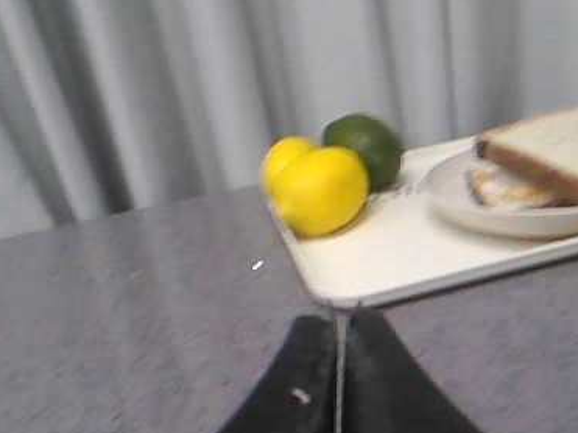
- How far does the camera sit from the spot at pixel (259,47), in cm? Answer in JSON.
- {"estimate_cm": 75.2}
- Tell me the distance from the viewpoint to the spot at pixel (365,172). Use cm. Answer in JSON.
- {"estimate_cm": 62.1}
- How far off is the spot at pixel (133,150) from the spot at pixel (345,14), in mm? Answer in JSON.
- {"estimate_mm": 240}
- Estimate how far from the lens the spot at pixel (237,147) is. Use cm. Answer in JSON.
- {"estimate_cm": 74.8}
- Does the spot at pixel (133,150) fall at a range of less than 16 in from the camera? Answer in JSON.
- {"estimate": false}
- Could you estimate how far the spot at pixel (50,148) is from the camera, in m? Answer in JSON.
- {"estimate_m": 0.723}
